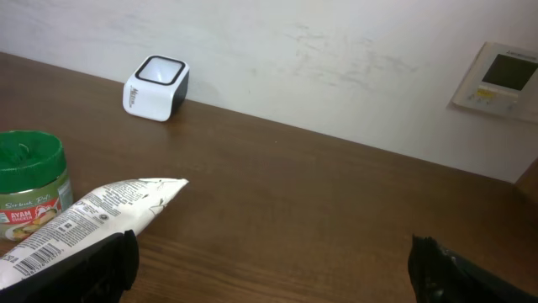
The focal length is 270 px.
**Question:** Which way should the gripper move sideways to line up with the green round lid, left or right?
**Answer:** Left.

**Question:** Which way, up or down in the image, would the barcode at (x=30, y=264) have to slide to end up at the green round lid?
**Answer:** Up.

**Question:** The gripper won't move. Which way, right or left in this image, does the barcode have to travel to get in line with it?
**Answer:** Right.

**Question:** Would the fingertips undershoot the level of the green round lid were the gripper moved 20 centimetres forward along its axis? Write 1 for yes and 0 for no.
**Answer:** 0

